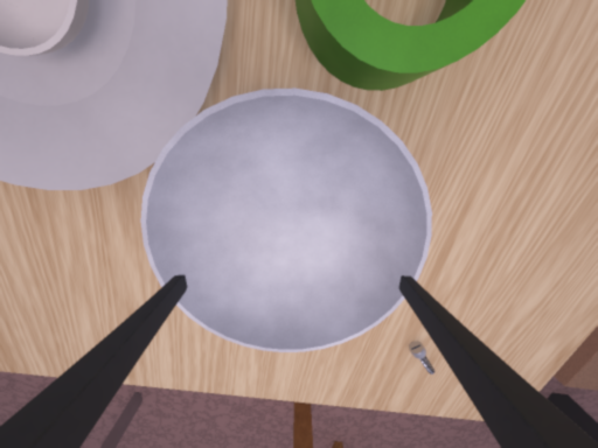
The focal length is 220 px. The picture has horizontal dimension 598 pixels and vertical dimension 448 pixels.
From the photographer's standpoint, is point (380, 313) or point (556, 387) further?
point (556, 387)

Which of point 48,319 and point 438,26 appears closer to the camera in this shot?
point 438,26

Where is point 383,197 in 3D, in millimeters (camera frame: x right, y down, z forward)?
(60, -19, 158)

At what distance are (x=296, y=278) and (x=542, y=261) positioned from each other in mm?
230

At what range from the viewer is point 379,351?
24.9 cm

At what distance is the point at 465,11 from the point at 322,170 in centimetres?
10.5

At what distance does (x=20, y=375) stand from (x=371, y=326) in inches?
104.93

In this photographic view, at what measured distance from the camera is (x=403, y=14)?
14.0cm

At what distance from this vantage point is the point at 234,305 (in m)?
0.184

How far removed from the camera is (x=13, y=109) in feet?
0.499

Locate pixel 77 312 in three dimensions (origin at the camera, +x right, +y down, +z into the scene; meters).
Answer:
(-0.222, 0.088, 0.224)

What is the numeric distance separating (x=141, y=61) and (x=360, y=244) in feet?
0.646

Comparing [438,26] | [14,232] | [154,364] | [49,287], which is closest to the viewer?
[438,26]

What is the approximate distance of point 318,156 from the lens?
0.525ft

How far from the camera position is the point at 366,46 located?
4.19 inches

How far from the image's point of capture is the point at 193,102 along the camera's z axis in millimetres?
144

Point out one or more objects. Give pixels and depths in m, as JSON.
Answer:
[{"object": "bolt", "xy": [421, 352], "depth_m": 0.230}, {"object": "bowl", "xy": [286, 219], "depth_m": 0.186}]

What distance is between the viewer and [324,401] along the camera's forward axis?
0.922 feet
